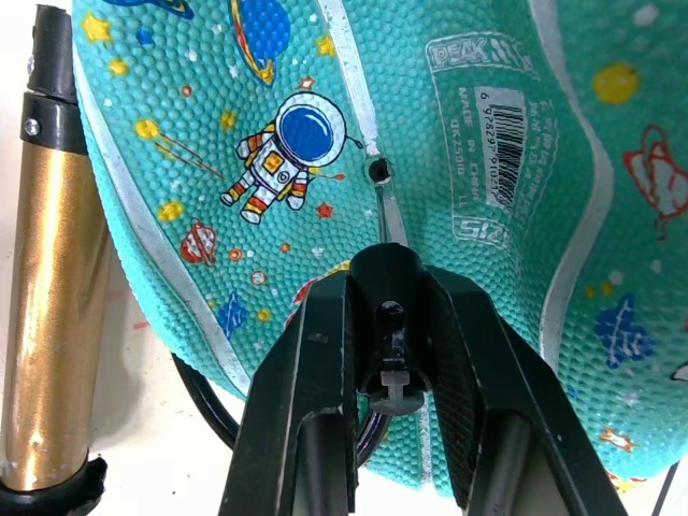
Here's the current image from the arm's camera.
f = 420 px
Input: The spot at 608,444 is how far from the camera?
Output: about 8.5 cm
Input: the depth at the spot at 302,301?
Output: about 8.1 cm
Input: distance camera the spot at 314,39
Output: about 10.4 cm
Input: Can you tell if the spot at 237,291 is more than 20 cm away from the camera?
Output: no
